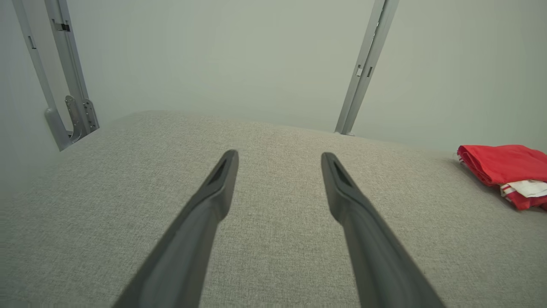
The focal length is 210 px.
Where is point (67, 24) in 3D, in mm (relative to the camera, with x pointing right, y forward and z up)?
(-645, 610, 386)

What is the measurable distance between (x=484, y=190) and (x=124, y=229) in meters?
0.580

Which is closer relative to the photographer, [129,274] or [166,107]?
[129,274]

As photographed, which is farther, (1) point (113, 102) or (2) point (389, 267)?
(1) point (113, 102)

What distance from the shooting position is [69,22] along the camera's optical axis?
2.032ft

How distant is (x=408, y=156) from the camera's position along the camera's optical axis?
44.4 cm

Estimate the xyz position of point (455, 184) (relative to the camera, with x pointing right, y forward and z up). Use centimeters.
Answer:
(33.9, 37.9, -6.7)

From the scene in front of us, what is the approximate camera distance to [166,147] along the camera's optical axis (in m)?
0.350

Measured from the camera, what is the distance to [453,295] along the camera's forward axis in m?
0.207

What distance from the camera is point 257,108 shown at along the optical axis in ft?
2.635

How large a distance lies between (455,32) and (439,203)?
0.687m

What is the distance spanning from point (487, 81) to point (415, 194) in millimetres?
772

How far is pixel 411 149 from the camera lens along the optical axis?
1.568 ft

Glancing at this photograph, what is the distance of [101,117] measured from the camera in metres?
0.788

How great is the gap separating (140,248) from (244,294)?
113mm

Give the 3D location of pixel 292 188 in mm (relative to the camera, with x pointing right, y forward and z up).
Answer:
(27, 304, -59)

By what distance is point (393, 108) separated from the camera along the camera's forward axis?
80.9 cm

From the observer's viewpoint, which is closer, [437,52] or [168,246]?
[168,246]

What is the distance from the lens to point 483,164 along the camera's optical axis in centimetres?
38.6

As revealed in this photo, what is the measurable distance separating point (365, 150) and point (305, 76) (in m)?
0.412

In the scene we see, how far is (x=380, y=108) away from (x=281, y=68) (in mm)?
418

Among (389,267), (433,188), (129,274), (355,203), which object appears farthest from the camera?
(433,188)

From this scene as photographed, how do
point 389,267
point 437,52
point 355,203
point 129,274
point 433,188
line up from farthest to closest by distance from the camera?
point 437,52 → point 433,188 → point 129,274 → point 355,203 → point 389,267
